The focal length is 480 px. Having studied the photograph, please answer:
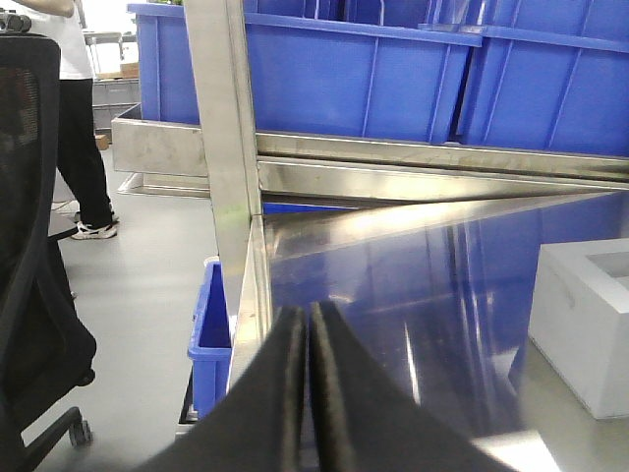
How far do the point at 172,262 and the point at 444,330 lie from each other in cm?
202.9

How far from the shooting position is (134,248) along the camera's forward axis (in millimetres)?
2436

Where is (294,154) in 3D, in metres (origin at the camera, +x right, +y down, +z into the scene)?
(-0.011, -0.086, 0.671)

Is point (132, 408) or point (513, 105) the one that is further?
point (132, 408)

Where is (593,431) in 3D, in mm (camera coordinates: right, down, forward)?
(171, 126, 287)

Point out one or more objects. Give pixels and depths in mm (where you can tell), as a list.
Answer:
- standing person (80, 128)
- black chair (34, 246): 787 mm
- small blue bin (211, 334): 914 mm

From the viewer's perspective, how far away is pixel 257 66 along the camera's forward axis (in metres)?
0.656

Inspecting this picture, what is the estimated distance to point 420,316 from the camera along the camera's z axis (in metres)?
0.405

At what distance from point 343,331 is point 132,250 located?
8.084ft

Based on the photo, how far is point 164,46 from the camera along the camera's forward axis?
63.5 cm

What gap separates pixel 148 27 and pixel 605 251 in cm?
55.8

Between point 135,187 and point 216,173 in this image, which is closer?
point 216,173

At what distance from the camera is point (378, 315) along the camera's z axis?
40.9cm

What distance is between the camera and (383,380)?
0.084 m

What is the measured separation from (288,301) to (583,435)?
23.9 centimetres

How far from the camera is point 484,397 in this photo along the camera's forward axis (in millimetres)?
317

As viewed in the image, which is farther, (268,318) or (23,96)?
(23,96)

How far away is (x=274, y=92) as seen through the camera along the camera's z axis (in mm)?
672
